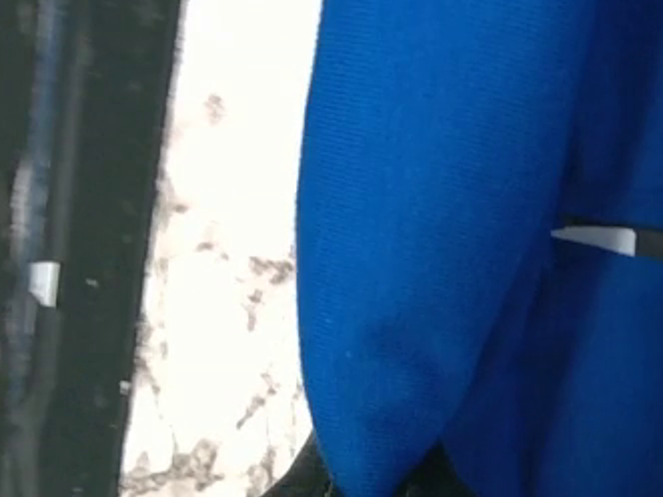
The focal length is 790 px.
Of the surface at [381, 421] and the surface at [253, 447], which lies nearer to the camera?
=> The surface at [381, 421], it seems.
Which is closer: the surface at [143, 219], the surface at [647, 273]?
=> The surface at [647, 273], it seems.
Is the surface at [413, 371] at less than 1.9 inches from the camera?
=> No.
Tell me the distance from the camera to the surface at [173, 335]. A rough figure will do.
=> Estimated at 10 inches.
